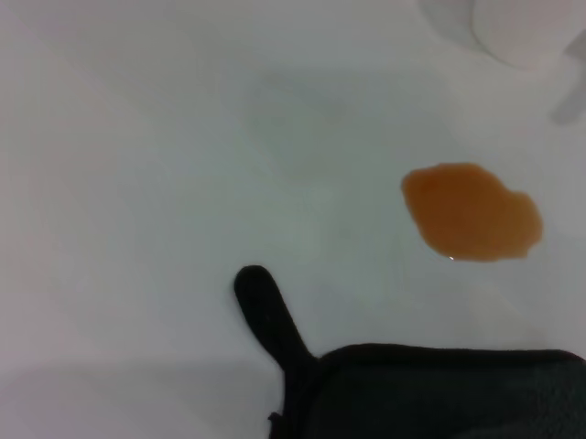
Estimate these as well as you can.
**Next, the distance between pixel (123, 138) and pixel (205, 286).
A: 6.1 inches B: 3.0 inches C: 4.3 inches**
B

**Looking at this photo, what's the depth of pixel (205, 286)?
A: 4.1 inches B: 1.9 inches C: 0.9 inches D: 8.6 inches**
D

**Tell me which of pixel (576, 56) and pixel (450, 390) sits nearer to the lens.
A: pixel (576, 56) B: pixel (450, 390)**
B

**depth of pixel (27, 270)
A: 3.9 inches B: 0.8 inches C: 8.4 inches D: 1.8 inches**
C

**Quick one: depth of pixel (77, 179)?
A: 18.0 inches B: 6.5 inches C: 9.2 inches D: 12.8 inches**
C

